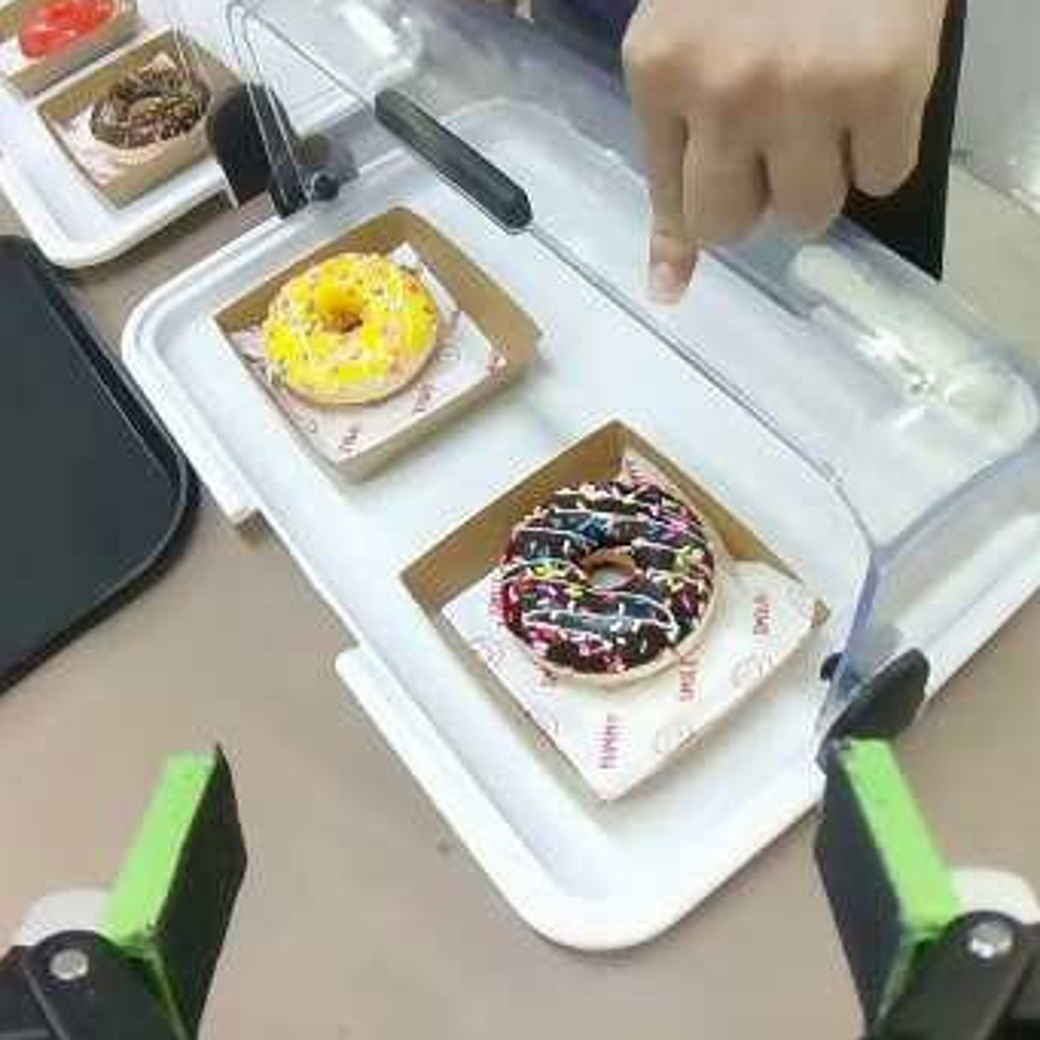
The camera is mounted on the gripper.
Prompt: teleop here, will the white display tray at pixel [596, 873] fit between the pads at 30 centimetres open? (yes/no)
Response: yes

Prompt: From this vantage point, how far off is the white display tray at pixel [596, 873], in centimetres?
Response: 40.5

